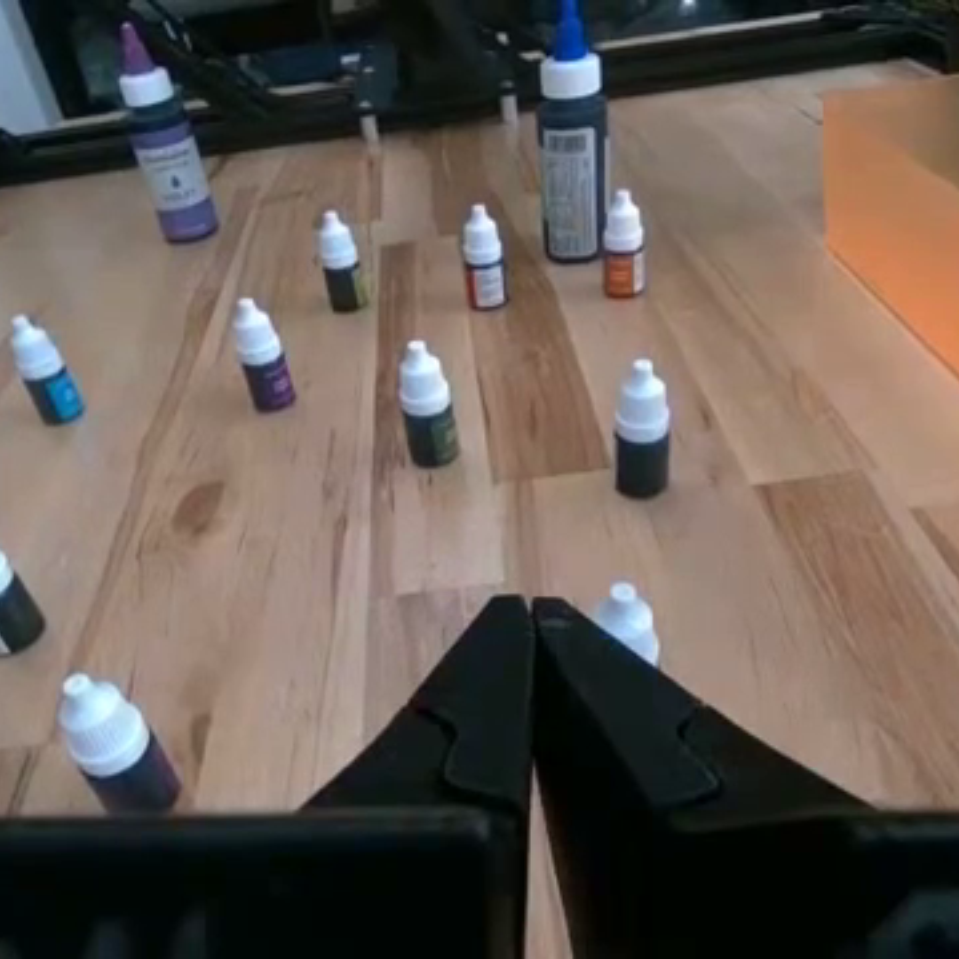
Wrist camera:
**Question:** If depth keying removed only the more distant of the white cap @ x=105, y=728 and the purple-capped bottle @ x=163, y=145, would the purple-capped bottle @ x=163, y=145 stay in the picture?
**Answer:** No

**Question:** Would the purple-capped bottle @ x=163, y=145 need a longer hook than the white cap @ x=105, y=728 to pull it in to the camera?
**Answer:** Yes

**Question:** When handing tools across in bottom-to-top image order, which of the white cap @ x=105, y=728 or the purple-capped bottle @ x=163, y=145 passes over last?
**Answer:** The purple-capped bottle

